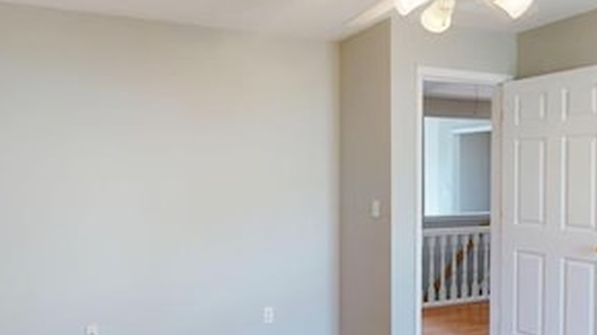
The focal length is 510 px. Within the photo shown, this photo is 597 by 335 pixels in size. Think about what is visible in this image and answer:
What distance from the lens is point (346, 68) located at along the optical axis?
385cm

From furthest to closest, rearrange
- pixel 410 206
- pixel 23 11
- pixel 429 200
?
pixel 429 200 > pixel 410 206 > pixel 23 11

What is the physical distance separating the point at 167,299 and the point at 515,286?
2.44 m

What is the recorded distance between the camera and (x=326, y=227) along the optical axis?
3.89 m

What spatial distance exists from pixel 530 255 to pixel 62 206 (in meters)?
3.12

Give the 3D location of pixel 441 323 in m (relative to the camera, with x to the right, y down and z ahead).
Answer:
(1.29, 1.46, 4.86)

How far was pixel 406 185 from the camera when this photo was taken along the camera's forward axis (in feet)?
11.2

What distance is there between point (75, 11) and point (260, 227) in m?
1.88

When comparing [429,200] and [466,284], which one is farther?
[429,200]

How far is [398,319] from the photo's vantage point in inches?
134

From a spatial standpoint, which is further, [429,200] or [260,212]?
[429,200]

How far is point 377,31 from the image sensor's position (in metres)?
3.53

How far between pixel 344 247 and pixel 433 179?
11.9ft

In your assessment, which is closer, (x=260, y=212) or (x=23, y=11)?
(x=23, y=11)

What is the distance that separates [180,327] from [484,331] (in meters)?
2.76

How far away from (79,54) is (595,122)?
10.5 feet

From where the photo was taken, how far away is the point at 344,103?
3871 mm

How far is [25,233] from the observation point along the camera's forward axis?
2.89m

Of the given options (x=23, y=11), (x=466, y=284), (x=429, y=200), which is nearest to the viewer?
(x=23, y=11)

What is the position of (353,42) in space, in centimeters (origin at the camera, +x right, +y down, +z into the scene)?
(37, -91, 379)

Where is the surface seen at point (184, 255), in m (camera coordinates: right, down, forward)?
(-0.79, 0.60, 3.36)

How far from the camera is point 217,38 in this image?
11.4 feet

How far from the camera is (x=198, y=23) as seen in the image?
3.37 meters
